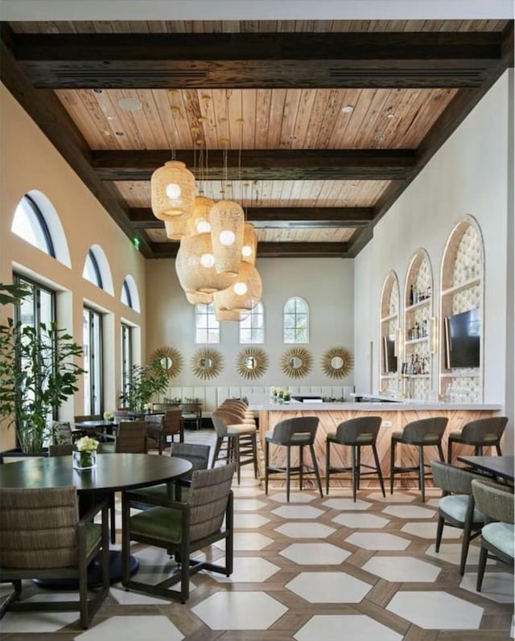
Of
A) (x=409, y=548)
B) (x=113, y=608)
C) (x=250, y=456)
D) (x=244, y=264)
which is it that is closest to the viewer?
(x=113, y=608)

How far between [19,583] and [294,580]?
162 centimetres

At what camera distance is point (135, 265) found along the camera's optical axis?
461 inches

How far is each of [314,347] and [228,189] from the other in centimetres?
540

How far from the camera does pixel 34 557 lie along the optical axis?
2529mm

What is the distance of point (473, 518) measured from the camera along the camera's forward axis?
128 inches

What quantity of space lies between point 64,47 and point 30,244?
1.98 metres

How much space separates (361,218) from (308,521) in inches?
274

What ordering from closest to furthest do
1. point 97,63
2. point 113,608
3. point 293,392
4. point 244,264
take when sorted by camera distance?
point 113,608 < point 97,63 < point 244,264 < point 293,392

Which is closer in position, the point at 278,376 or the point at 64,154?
the point at 64,154

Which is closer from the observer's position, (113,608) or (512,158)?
(113,608)

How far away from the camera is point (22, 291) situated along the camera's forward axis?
3969 mm

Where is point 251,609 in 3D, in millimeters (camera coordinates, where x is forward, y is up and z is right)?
(2803, -1575, -33)

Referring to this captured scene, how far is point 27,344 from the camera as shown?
5082mm

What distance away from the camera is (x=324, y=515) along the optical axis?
460cm

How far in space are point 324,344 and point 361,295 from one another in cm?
166

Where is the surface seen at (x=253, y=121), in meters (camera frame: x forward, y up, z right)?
(6.35, 2.46, -0.04)

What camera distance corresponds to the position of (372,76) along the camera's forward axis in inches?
191

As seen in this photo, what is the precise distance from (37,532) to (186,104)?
16.0 feet

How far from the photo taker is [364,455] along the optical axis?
5.92 metres

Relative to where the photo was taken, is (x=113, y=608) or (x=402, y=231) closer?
(x=113, y=608)

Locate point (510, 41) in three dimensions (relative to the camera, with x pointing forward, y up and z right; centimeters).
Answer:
(460, 250, 226)

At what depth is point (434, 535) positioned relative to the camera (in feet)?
13.2
